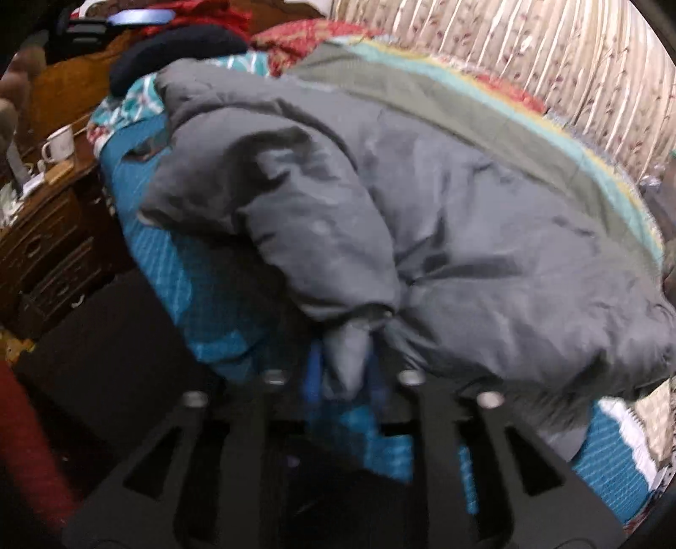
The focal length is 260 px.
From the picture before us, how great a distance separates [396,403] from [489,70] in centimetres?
150.2

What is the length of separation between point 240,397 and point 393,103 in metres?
0.736

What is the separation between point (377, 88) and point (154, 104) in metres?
0.617

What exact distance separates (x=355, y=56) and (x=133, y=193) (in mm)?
822

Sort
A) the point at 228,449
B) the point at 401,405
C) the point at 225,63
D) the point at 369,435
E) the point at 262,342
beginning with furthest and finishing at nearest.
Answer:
1. the point at 225,63
2. the point at 262,342
3. the point at 369,435
4. the point at 401,405
5. the point at 228,449

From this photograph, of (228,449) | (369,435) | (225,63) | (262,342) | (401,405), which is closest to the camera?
(228,449)

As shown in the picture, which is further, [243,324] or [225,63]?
[225,63]

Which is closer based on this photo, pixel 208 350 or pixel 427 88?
pixel 208 350

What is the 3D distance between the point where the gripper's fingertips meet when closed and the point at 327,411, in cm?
7.2

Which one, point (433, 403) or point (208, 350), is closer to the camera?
point (433, 403)

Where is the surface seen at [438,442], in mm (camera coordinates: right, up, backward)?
(24, -44, -52)

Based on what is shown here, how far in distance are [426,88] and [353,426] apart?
0.805 metres

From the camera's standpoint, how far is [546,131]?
0.479 meters

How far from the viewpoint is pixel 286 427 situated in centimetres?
6.3

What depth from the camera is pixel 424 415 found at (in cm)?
6.2

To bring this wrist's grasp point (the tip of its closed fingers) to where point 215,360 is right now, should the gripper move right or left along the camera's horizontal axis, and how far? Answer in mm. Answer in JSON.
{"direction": "left", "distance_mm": 103}

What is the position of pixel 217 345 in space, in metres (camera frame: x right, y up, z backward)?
(-0.100, -0.063, -0.187)

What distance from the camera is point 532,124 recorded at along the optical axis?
0.497 m

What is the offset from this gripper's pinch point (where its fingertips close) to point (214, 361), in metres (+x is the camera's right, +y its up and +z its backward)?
(-0.105, -0.039, -0.054)

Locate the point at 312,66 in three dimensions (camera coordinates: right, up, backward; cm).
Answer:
(-10.3, 68.4, -69.0)

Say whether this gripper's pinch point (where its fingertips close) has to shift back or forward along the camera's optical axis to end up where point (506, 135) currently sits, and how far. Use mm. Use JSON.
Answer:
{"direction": "forward", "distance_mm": 386}

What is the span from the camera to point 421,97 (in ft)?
1.947

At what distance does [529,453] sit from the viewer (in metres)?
0.043

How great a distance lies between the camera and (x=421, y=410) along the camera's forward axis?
2.51 inches

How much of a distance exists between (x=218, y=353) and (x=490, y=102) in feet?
2.741

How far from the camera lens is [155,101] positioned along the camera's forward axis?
427mm

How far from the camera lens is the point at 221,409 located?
0.063 meters
